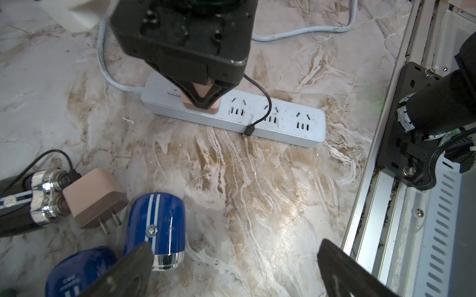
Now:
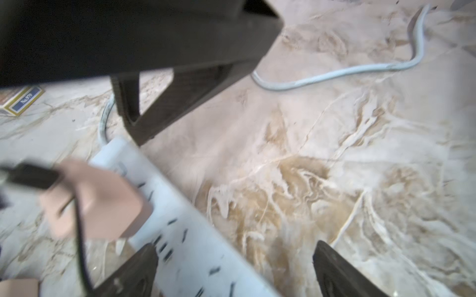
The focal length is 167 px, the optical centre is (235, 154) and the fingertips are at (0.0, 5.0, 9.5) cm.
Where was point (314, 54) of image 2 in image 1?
[286, 8]
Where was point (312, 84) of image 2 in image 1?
[284, 37]
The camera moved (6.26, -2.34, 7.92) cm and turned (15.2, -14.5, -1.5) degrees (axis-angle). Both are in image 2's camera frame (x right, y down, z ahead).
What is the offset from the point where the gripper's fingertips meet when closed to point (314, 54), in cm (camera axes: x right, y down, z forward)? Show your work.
Same point in image 1: (286, 8)
Lens distortion: small, but non-square pixels can throw off triangulation
Estimated depth: about 23.7 cm
Right of the camera: about 11.3 cm
Down from the camera: about -13.3 cm
Offset = (right, down, depth) - fingertips = (11.3, -13.3, 23.7) - (0.0, 5.0, 9.5) = (11.3, -18.3, 14.2) cm
Is that point where the fingertips would close? no
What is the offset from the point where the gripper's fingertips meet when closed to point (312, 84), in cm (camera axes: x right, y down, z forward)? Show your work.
Same point in image 1: (284, 37)
Lens distortion: small, but non-square pixels can throw off triangulation
Estimated depth: about 20.9 cm
Right of the camera: about 9.7 cm
Down from the camera: about -8.2 cm
Offset = (right, down, depth) - fingertips = (9.7, -8.2, 20.9) - (0.0, 5.0, 9.5) = (9.7, -13.2, 11.4) cm
Is that point where the fingertips would close? no
